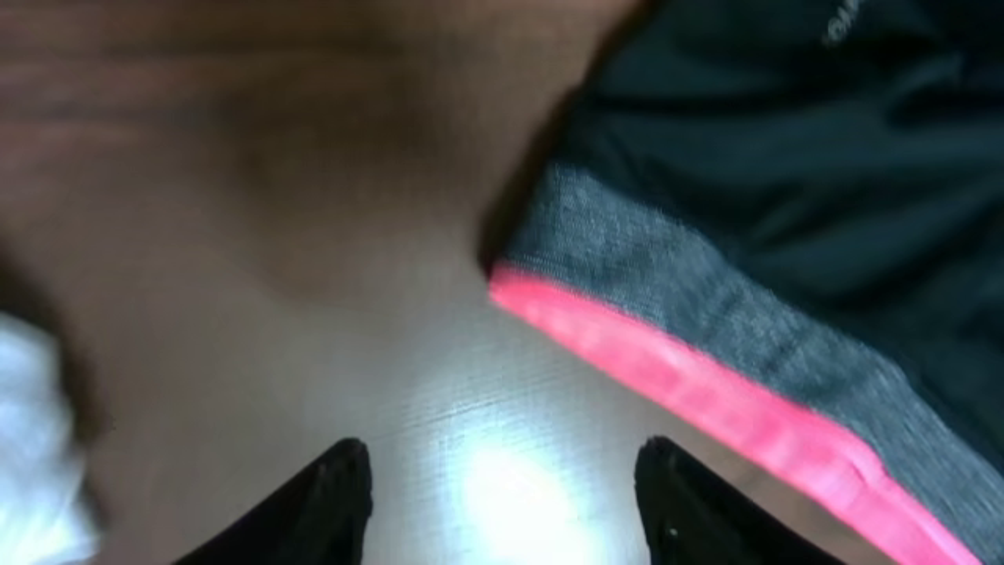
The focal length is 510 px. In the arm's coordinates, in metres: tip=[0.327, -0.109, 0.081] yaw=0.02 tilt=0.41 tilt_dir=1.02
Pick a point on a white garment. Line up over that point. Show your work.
White garment: at (47, 528)
Going straight down, the gripper lands at: (445, 348)
Error right in the picture ≈ -0.118 m
Error up in the picture ≈ -0.046 m
Picture right, in the arm's axes = (cos(yaw), sin(yaw)) = (cos(0.02), sin(0.02)) = (1.000, 0.020)
Picture up, in the arm's axes = (-sin(yaw), cos(yaw)) = (-0.020, 1.000)
Move = error right × picture right + error up × picture up = -0.118 × (1.000, 0.020) + (-0.046) × (-0.020, 1.000) = (-0.117, -0.048) m
Target = tip + move = (0.327, -0.109) + (-0.117, -0.048) = (0.210, -0.157) m
Length of the move = √((-0.117)² + (-0.048)²) = 0.126 m
Lined up to begin with (within 0.02 m)? 0.126 ≥ 0.02, so no
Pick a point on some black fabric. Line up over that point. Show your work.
Black fabric: at (807, 140)
Going straight down, the gripper lands at: (445, 348)
Error right in the picture ≈ 0.138 m
Error up in the picture ≈ 0.078 m
Picture right, in the arm's axes = (cos(yaw), sin(yaw)) = (cos(0.02), sin(0.02)) = (1.000, 0.020)
Picture up, in the arm's axes = (-sin(yaw), cos(yaw)) = (-0.020, 1.000)
Move = error right × picture right + error up × picture up = 0.138 × (1.000, 0.020) + 0.078 × (-0.020, 1.000) = (0.136, 0.081) m
Target = tip + move = (0.327, -0.109) + (0.136, 0.081) = (0.463, -0.028) m
Length of the move = √(0.136² + 0.081²) = 0.158 m
Lined up to begin with (within 0.02 m)? 0.158 ≥ 0.02, so no
